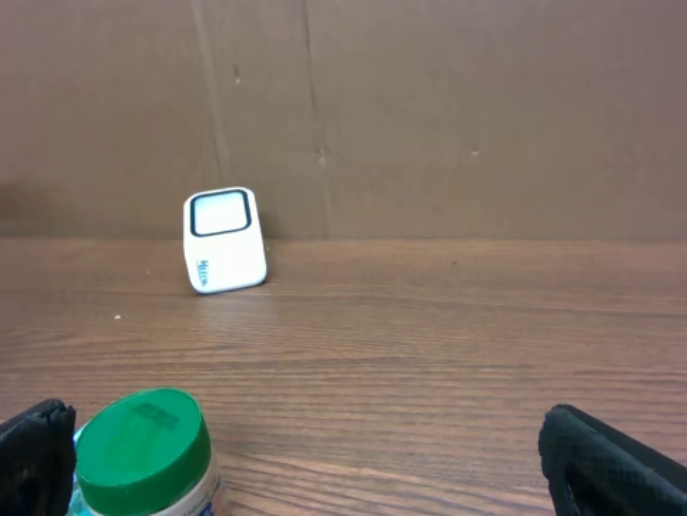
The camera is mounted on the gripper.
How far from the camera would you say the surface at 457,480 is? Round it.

~29 centimetres

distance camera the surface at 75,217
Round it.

~75 centimetres

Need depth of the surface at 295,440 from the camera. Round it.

~33 centimetres

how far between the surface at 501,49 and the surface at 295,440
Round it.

~45 centimetres

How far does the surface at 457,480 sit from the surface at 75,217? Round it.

~73 centimetres

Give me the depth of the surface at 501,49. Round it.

~51 centimetres

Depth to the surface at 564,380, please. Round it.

~37 centimetres

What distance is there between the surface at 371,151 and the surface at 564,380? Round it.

~35 centimetres

